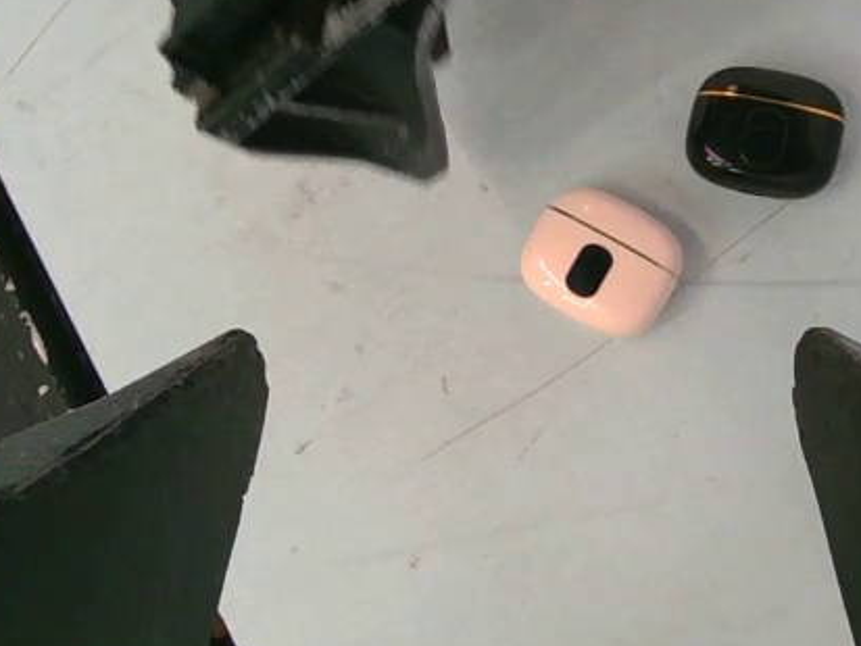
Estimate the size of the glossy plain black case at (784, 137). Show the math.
Physical size ≈ 5.1 cm
Opposite edges: (693, 115), (839, 151)
Apparent size = sqrt((839 - 693)^2 + (151 - 115)^2) = 150 px
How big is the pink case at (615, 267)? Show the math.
Physical size ≈ 5.3 cm
Opposite edges: (534, 227), (671, 295)
Apparent size = sqrt((671 - 534)^2 + (295 - 227)^2) = 153 px
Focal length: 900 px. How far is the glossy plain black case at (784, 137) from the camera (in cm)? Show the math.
Distance = focal length * physical size / apparent size = 900 * 5.1 / 150 = 30.6 cm
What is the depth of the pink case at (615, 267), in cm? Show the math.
Distance = focal length * physical size / apparent size = 900 * 5.3 / 153 = 31.2 cm
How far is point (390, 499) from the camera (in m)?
0.324
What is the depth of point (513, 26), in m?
0.358
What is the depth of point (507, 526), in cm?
31.6
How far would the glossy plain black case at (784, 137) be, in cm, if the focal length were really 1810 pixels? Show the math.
Distance = focal length * physical size / apparent size = 1810 * 5.1 / 150 = 61.5 cm
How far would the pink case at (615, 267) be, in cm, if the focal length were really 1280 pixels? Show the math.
Distance = focal length * physical size / apparent size = 1280 * 5.3 / 153 = 44.3 cm
